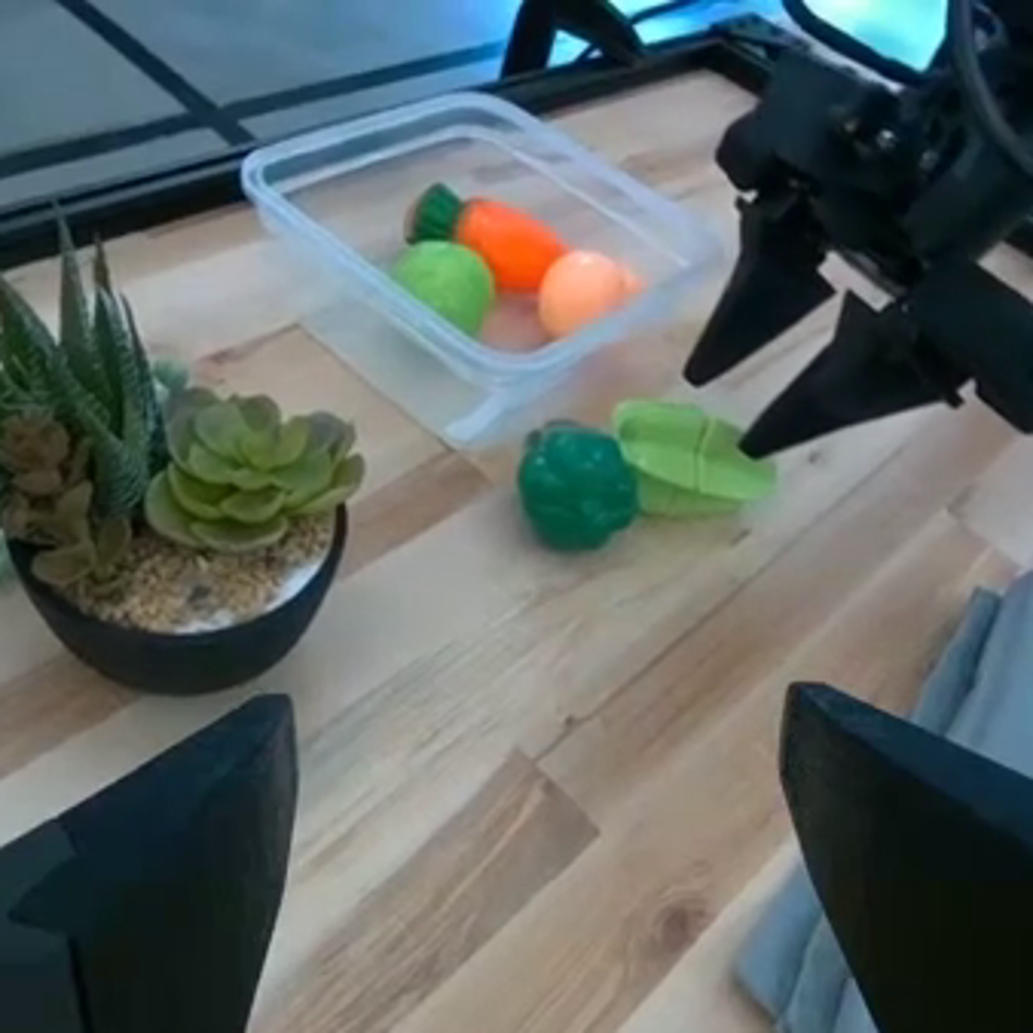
Assess: is the green pepper at 573,478 too wide for a finger spread of 2.6 centimetres? Answer yes or no. Answer: Yes
Please say which way the potted plant at 160,490 must be moved horizontally for it to be centred in this photo. Answer: right
Which way along the image's horizontal axis does the green pepper at 573,478 need to go to meet the potted plant at 160,490? Reply with left or right. Answer: left
